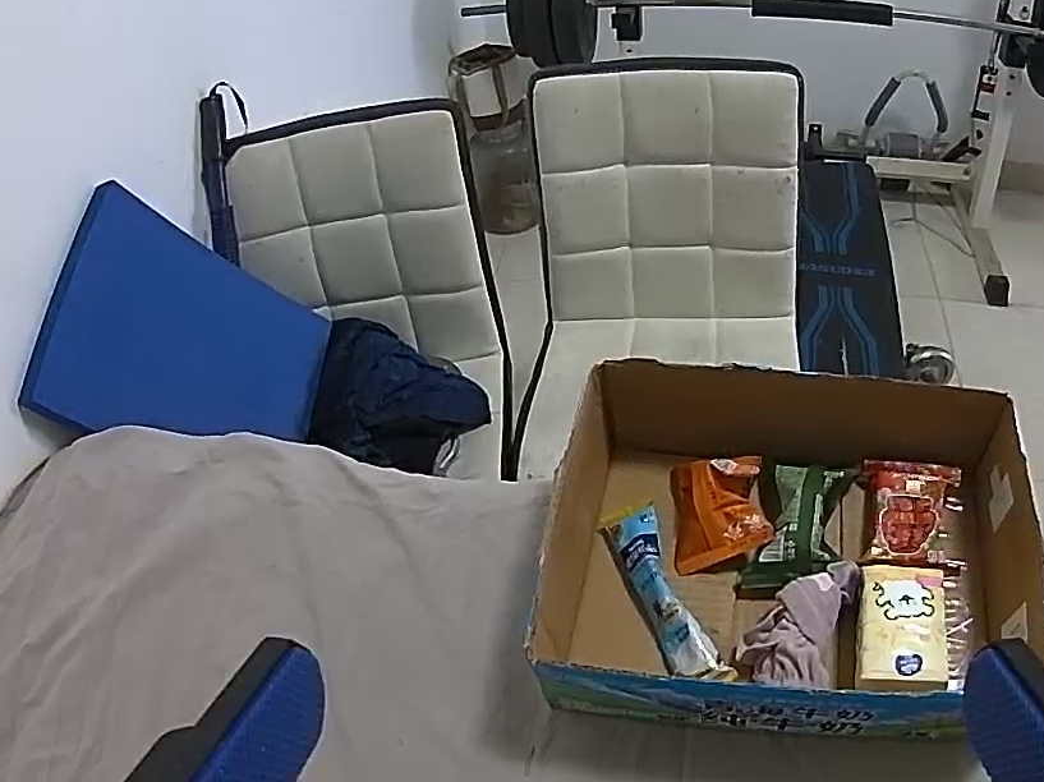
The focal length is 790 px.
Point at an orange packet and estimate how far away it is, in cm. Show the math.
Position in the image: (718, 514)
Edges: (718, 459), (724, 569)
Apparent size = √((724 - 718)² + (569 - 459)²) = 110 px
Physical size ≈ 8.5 cm
Depth = focal length × physical size / apparent size = 790 × 8.5 / 110 = 61.0 cm
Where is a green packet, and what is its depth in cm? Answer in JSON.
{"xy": [801, 511], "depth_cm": 57.7}
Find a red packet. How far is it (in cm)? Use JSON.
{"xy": [910, 514], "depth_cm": 58.4}
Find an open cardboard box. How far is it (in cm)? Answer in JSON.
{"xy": [1015, 518], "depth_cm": 52.8}
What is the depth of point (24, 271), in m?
0.652
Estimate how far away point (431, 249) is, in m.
1.094
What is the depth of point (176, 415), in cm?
83.1
